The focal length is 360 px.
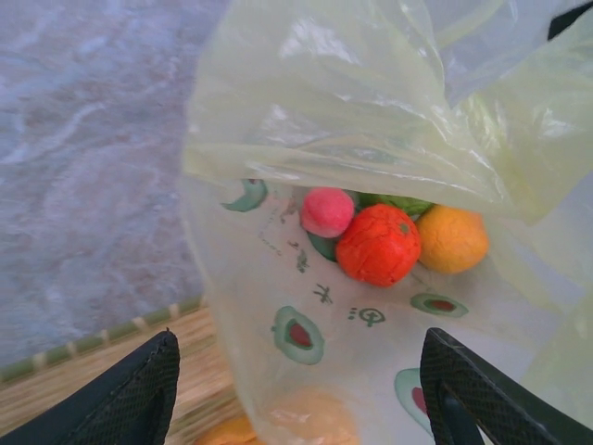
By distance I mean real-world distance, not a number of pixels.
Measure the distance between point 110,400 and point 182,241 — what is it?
0.202 m

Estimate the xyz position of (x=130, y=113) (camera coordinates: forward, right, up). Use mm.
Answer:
(298, -136, 91)

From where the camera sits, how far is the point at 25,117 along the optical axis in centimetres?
26.3

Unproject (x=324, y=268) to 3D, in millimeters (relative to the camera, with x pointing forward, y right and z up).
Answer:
(286, 23, -35)

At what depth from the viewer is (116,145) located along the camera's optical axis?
10.97 inches

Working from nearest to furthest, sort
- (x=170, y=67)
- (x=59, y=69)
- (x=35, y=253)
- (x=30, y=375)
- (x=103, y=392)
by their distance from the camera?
(x=103, y=392) < (x=30, y=375) < (x=35, y=253) < (x=59, y=69) < (x=170, y=67)

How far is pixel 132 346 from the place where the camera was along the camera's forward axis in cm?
20.4

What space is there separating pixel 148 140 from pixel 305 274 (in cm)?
16.5

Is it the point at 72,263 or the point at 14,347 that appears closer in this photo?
the point at 14,347

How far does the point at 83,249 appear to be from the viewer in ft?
0.759

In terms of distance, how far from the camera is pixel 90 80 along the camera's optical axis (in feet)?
0.987

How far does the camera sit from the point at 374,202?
0.972 ft

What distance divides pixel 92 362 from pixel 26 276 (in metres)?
0.068

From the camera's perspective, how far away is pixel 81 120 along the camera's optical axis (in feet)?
0.913

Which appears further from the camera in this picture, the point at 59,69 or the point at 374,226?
the point at 59,69

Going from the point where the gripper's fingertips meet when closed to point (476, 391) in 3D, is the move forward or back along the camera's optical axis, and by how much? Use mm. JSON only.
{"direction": "back", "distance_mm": 29}

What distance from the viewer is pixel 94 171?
26.1 centimetres

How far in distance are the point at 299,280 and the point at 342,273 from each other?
0.130ft

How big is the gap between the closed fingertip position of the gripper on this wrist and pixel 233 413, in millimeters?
140

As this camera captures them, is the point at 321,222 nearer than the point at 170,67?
Yes

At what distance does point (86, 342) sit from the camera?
196 millimetres

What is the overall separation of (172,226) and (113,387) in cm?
20.6

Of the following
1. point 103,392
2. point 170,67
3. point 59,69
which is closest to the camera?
point 103,392

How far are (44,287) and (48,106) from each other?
148 millimetres

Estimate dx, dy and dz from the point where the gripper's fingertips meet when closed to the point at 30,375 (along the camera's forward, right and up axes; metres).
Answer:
(0.085, -0.135, -0.043)

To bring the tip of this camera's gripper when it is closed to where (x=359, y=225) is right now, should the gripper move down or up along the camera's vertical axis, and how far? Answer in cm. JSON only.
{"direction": "up", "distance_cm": 3.2}

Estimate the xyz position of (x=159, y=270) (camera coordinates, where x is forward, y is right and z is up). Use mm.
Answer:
(242, -91, -31)
